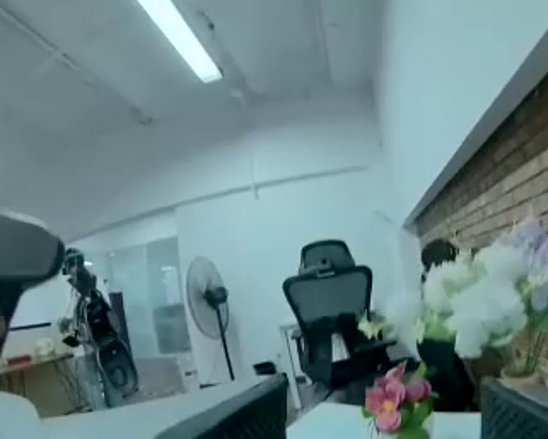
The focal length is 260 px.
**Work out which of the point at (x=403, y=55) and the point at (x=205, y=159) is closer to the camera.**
The point at (x=403, y=55).

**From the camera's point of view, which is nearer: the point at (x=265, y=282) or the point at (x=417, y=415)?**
The point at (x=417, y=415).

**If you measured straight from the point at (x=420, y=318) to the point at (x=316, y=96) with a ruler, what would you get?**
315 cm.

